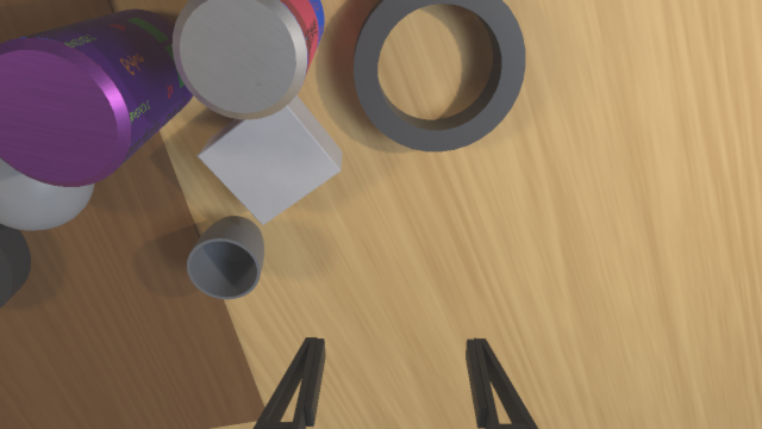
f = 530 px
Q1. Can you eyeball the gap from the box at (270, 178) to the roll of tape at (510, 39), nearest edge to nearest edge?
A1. Approximately 0.033 m.

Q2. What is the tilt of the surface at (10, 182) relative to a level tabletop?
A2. Approximately 21 deg.

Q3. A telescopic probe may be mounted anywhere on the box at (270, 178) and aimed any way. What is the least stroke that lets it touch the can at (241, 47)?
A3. Approximately 0.012 m.

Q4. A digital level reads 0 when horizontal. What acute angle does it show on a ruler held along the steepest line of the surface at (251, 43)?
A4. Approximately 0 deg.

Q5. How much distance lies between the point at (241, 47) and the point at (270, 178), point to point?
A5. Approximately 0.137 m.

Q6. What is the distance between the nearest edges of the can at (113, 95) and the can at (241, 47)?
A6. Approximately 0.031 m.

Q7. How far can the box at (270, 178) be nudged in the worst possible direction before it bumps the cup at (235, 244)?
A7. Approximately 0.017 m.

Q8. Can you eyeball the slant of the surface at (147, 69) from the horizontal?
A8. Approximately 90 deg.

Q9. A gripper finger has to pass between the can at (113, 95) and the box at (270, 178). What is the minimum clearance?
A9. Approximately 0.026 m.

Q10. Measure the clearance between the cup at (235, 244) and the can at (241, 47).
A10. Approximately 0.112 m.

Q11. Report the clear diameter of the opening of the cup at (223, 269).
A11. Approximately 0.045 m.

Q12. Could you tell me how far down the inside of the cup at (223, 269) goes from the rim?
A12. Approximately 0.039 m.

